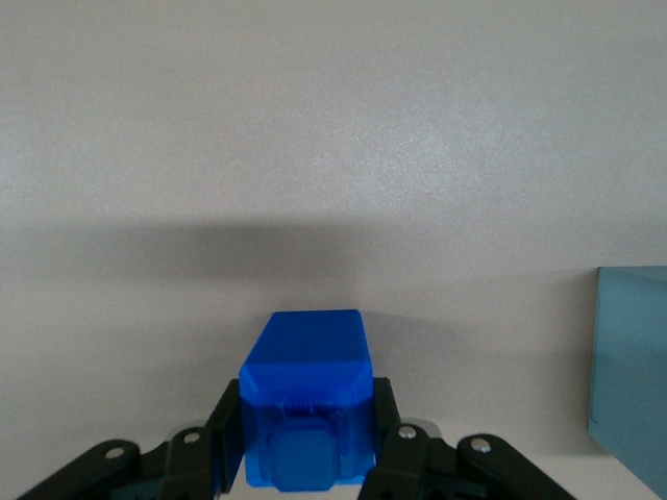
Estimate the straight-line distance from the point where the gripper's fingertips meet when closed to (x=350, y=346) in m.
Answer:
0.023

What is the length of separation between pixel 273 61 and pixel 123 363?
0.540 feet

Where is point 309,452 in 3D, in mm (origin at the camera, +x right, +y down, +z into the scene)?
(-9, 62, 122)

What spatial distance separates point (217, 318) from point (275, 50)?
131 mm

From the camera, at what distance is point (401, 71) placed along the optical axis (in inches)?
7.35

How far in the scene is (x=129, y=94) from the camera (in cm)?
18.6

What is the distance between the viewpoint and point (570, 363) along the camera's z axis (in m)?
0.202

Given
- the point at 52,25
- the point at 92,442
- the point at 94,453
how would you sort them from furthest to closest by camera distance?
the point at 92,442
the point at 52,25
the point at 94,453

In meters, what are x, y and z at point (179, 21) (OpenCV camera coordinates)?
(-0.073, -0.106, 0.183)

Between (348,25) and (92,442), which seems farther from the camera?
(92,442)

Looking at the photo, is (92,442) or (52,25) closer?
(52,25)

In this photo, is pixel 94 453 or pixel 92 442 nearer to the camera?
pixel 94 453

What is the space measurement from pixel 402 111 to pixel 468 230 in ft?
0.213

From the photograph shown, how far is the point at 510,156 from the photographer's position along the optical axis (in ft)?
0.628

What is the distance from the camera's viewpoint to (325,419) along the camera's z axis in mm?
128

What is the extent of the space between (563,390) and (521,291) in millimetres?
57

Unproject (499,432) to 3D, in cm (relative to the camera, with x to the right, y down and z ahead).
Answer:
(8.4, 9.4, 20.6)

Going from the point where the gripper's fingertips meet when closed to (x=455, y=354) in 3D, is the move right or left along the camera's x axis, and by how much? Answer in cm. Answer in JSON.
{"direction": "right", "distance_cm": 6.9}

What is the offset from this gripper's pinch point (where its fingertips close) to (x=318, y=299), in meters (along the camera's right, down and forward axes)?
(0.000, -0.029, 0.043)

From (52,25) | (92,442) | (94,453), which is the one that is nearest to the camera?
(94,453)

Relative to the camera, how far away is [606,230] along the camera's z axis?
0.195m

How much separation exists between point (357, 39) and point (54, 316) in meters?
0.199

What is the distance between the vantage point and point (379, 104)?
0.188 metres

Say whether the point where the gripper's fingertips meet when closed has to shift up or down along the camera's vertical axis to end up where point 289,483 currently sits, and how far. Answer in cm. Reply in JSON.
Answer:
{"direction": "down", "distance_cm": 1.9}

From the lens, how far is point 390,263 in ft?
0.644

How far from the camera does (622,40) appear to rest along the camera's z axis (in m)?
0.186
